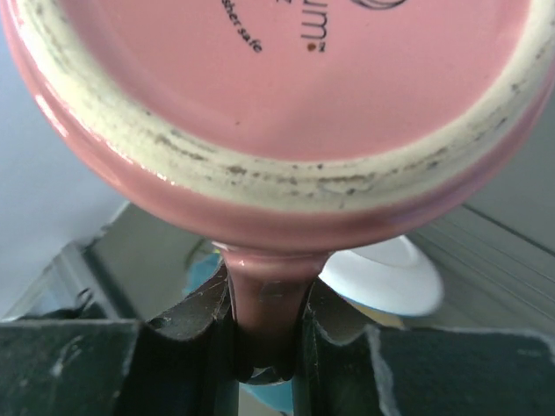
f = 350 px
**Can you tell if point (121, 261) is more than 20 inches away from the camera?**
Yes

**Can you tell if point (347, 278) is more than 4.4 inches away from the camera?**
Yes

**Can you tell if point (443, 202) is more than 1.3 inches away from the camera?**
Yes

